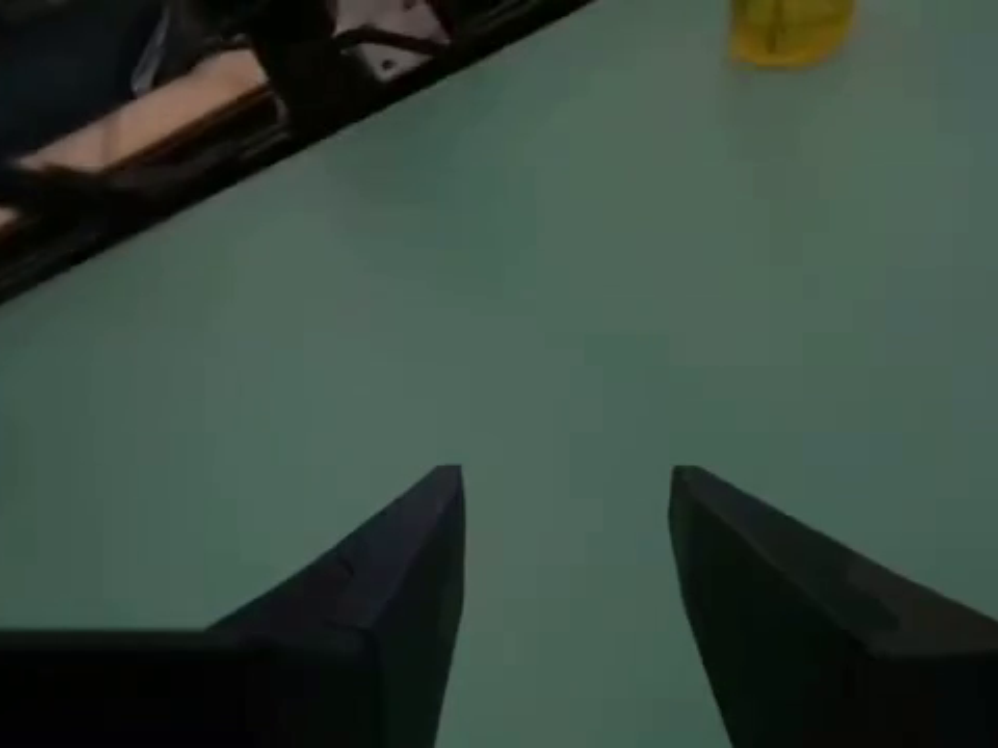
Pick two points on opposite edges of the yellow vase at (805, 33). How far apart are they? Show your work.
Actual size ≈ 5.7 cm
Endpoints: (730, 33), (847, 33)
Size in the image = 847 - 730 = 117 px
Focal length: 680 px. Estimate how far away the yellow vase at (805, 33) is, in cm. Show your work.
Depth = focal length * actual size / size in the image = 680 * 5.7 / 117 = 33.1 cm
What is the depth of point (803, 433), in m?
0.246
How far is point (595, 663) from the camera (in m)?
0.226
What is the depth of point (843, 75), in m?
0.331
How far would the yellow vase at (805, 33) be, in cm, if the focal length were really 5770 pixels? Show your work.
Depth = focal length * actual size / size in the image = 5770 * 5.7 / 117 = 281.1 cm
